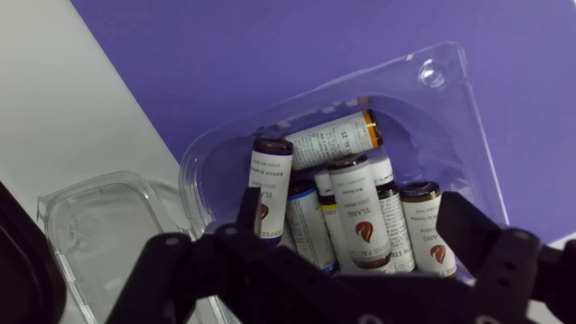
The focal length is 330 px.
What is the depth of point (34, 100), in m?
0.26
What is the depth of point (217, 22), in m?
0.22
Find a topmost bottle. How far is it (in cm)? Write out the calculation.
Position in the image: (362, 211)
Edge pixels: (341, 221), (381, 211)
Size in pixels = sqrt((381 - 341)**2 + (221 - 211)**2) = 41 px
Physical size ~ 2.3 cm
Depth = focal length * physical size / size in pixels = 330 * 2.3 / 41 = 18.5 cm
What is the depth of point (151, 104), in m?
0.24
